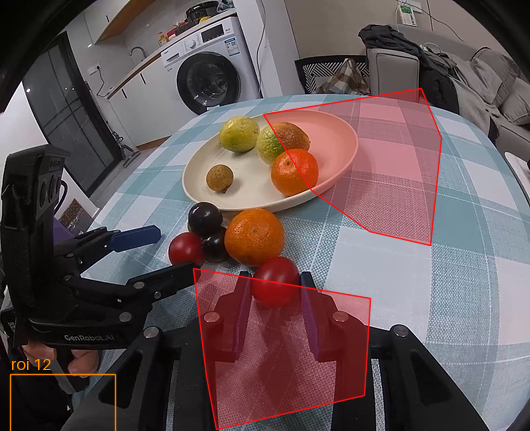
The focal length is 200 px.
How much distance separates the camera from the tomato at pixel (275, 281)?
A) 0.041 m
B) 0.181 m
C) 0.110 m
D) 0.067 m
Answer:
C
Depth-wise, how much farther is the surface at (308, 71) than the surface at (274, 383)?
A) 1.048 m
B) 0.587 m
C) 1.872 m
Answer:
A
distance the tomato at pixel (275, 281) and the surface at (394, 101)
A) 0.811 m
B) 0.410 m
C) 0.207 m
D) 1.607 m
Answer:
B
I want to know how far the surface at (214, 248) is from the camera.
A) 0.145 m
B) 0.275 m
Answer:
A
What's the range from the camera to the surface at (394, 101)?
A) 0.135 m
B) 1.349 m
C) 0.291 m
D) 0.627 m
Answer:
C
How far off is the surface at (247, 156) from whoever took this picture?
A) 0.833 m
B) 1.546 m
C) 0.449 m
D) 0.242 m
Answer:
D
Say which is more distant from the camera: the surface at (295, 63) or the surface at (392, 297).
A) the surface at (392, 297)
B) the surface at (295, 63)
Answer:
B
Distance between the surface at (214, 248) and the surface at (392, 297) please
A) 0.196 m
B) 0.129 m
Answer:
B
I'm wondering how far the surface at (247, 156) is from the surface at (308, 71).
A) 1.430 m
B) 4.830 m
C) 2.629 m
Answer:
A
